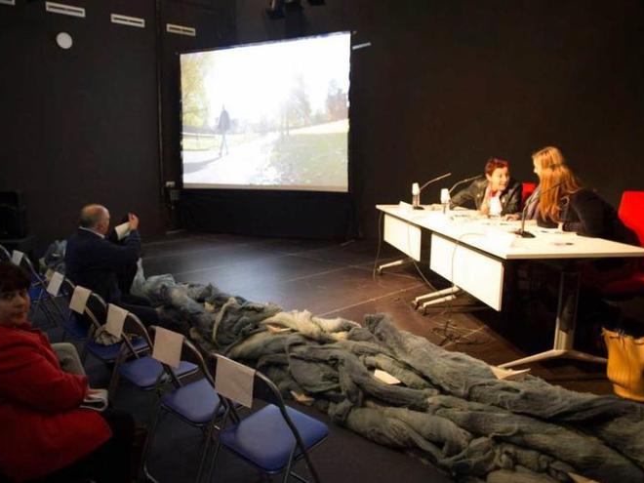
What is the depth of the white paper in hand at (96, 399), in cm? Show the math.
Edge pixels: (81, 404), (109, 404)
Real span: about 10.1 cm
Span in pixels = 109 - 81 = 28 px
Focal length: about 480 px
Depth = focal length * real span / span in pixels = 480 * 10.1 / 28 = 173.1 cm
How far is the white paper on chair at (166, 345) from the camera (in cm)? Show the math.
Edge pixels: (169, 330), (164, 364)
Real span: about 13.6 cm
Span in pixels = sqrt((169 - 164)^2 + (364 - 330)^2) = 34 px
Depth = focal length * real span / span in pixels = 480 * 13.6 / 34 = 192.0 cm
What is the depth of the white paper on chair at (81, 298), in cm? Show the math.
Edge pixels: (83, 287), (75, 312)
Real span: about 13.8 cm
Span in pixels = sqrt((83 - 75)^2 + (312 - 287)^2) = 26 px
Depth = focal length * real span / span in pixels = 480 * 13.8 / 26 = 254.8 cm
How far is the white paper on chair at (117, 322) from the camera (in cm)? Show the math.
Edge pixels: (118, 306), (112, 336)
Real span: about 13.7 cm
Span in pixels = sqrt((118 - 112)^2 + (336 - 306)^2) = 31 px
Depth = focal length * real span / span in pixels = 480 * 13.7 / 31 = 212.1 cm
